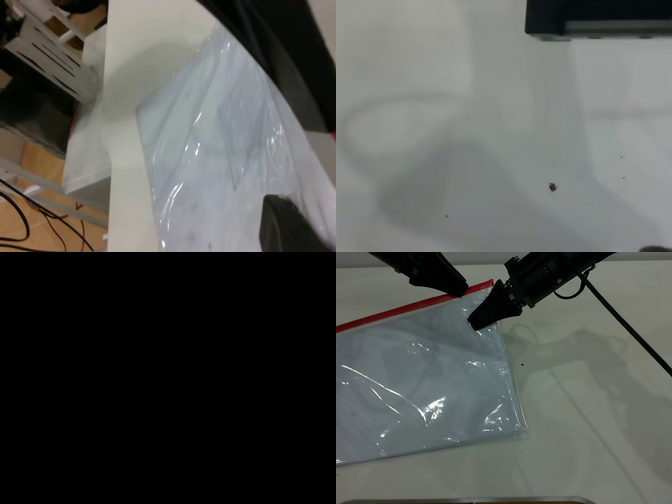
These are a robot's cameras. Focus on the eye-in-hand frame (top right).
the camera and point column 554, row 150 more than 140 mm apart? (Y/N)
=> Y
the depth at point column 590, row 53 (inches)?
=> 14.3 in
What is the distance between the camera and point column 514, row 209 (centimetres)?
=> 29.6 cm
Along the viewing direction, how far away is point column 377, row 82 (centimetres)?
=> 31.0 cm
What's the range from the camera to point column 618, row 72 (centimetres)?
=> 36.2 cm
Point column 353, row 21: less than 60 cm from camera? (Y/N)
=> Y
